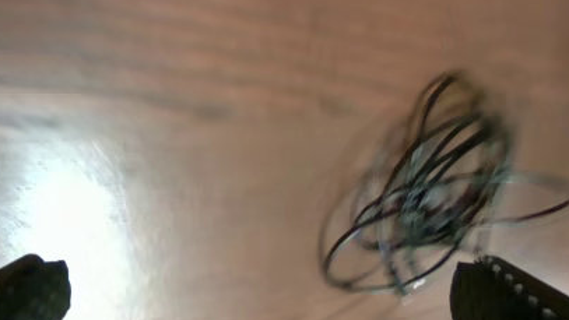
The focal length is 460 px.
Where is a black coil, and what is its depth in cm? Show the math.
Position in the image: (435, 200)
Endpoints: (351, 291), (513, 132)
Size in the image = √((513 - 351)² + (291 - 132)²) = 227 px
Physical size ≈ 20.7 cm
Depth = focal length × physical size / size in the image = 460 × 20.7 / 227 = 41.9 cm
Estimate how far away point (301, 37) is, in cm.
25.6
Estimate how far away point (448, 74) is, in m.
0.335
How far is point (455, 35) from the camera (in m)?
0.321
